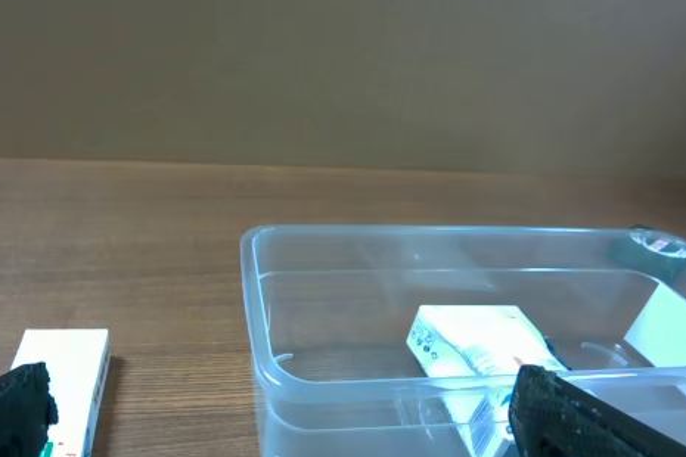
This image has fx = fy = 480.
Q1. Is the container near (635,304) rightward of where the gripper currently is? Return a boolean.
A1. true

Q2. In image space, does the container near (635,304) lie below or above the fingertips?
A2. above

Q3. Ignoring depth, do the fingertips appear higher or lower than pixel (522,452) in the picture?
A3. higher

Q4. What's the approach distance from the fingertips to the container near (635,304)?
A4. 8.8 inches

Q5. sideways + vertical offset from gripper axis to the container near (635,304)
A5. 10.4 inches to the right and 5.7 inches down

